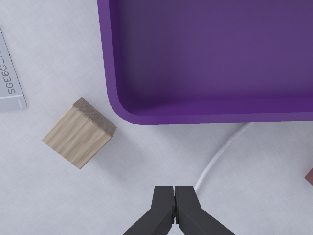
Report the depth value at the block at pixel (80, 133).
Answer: 186mm
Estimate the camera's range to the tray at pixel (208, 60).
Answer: 185mm
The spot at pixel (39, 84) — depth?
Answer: 197mm
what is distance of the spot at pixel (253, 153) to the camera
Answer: 219mm
